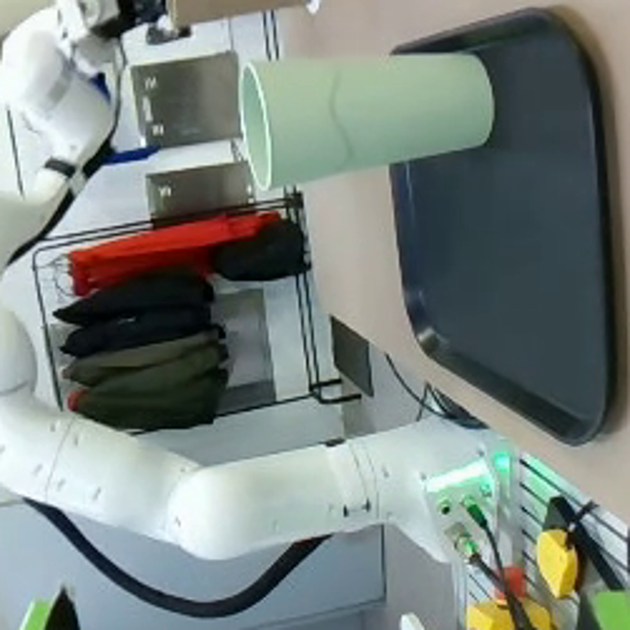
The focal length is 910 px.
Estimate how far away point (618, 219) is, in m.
0.466
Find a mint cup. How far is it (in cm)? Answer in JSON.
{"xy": [325, 119], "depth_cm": 54.5}
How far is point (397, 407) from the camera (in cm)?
387.0
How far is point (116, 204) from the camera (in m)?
4.195
